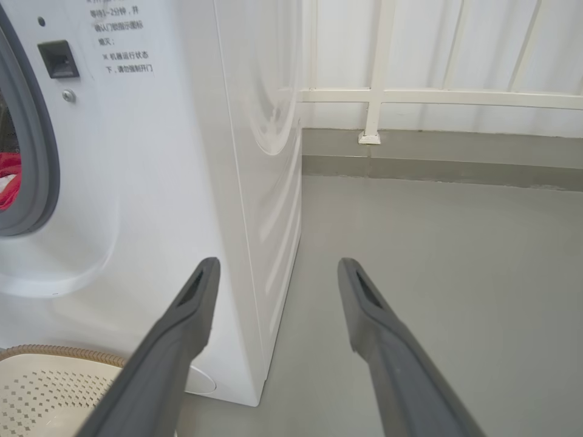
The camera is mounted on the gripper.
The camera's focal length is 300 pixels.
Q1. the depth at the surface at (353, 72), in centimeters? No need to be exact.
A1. The depth is 110 centimeters.

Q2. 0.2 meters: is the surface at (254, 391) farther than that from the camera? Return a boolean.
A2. true

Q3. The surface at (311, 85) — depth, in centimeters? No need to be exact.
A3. Looks like 114 centimeters.

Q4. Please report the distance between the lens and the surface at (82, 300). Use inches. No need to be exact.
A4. It's 12 inches away.

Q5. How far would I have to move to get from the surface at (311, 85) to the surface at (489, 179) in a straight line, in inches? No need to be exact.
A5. My estimate is 27 inches.

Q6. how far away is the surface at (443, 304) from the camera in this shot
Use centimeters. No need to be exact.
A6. Around 61 centimeters.

